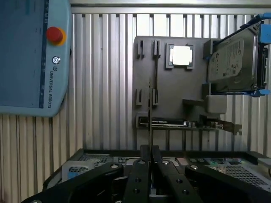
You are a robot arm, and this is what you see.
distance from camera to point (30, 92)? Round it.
14 inches.
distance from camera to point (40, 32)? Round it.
14 inches.
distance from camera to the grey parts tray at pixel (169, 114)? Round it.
15 inches.
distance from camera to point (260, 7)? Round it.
16 inches.
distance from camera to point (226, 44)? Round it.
12 inches.
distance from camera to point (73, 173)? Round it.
9 inches.
